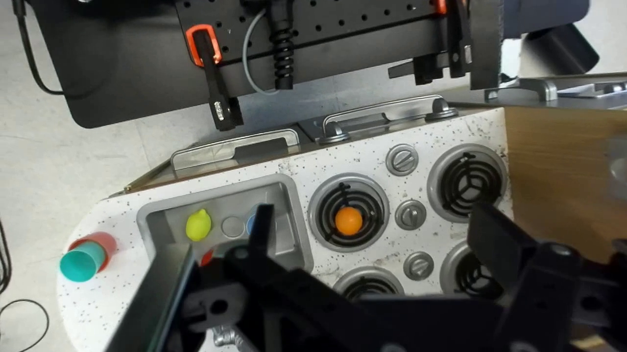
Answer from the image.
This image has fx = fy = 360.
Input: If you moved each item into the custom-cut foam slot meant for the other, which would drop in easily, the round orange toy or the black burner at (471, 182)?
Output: the round orange toy
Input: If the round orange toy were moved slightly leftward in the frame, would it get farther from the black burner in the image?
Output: yes
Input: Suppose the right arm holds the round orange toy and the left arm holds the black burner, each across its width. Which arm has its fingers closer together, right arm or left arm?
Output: right arm
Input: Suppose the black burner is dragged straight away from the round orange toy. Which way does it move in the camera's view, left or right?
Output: right
